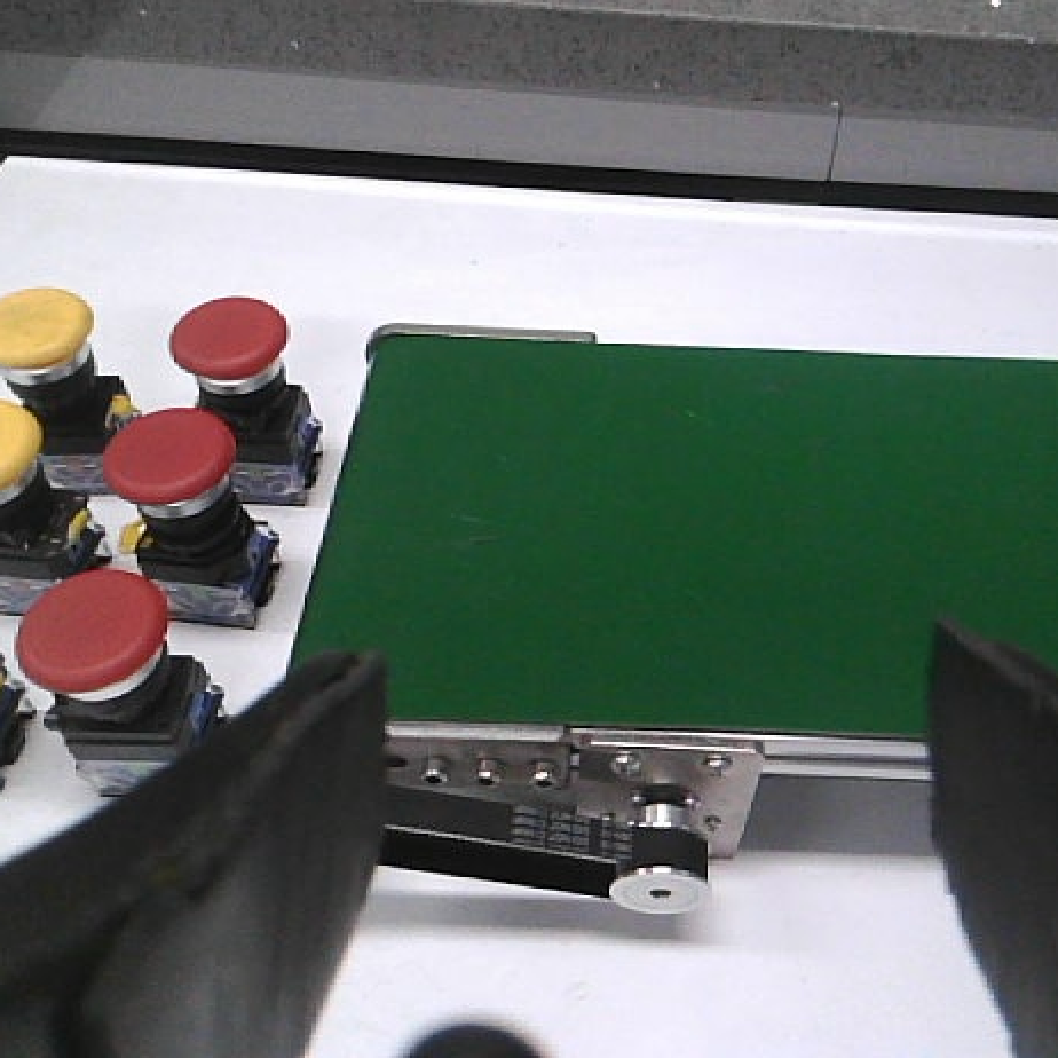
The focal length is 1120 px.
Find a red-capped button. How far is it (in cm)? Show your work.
Position in the image: (227, 337)
Endpoints: (170, 338), (285, 338)
Span in pixels = 285 - 170 = 115 px
Physical span ≈ 3.7 cm
Distance = focal length * physical span / span in pixels = 1120 * 3.7 / 115 = 36.0 cm
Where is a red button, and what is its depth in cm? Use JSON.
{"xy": [166, 456], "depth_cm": 33.9}
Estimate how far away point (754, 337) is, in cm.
49.9
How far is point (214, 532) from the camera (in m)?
0.358
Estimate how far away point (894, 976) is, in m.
0.321
